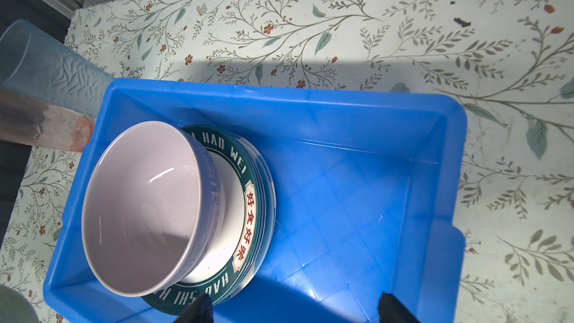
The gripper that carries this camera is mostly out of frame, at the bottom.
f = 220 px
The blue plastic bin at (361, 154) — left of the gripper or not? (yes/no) no
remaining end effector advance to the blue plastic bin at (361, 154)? Looks like 6.6 inches.
